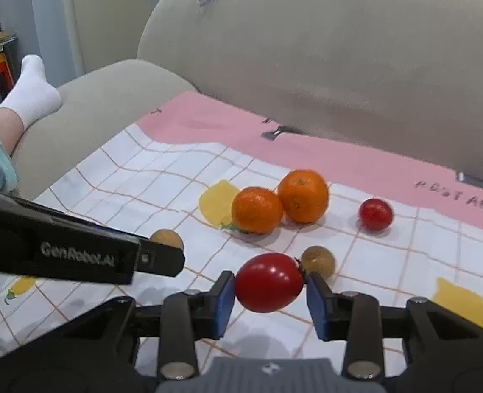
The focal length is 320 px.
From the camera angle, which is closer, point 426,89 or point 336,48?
point 426,89

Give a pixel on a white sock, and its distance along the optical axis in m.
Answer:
(32, 92), 0.426 m

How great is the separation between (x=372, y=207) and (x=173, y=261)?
0.184 m

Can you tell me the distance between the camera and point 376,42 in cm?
37.1

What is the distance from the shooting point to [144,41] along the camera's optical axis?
0.629m

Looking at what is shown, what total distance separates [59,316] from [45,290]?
4.1 cm

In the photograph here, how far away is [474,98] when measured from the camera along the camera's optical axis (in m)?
0.312

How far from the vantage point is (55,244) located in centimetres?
8.1

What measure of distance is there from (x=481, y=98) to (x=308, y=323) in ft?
1.159

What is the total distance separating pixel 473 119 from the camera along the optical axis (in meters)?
0.319

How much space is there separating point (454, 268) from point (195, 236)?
0.745 ft

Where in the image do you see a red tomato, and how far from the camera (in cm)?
[269, 282], 12.9 cm

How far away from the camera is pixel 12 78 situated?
5.073ft

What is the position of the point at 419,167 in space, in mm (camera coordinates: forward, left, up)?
(348, -219, 37)

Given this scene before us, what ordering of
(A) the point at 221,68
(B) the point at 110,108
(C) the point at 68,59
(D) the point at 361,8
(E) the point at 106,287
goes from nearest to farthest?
(E) the point at 106,287 → (D) the point at 361,8 → (B) the point at 110,108 → (A) the point at 221,68 → (C) the point at 68,59

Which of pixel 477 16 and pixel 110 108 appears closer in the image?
pixel 477 16

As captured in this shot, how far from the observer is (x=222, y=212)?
11.87 inches

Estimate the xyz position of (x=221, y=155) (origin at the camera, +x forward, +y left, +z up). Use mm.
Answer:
(379, 24, 49)

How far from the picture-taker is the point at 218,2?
1.638 ft
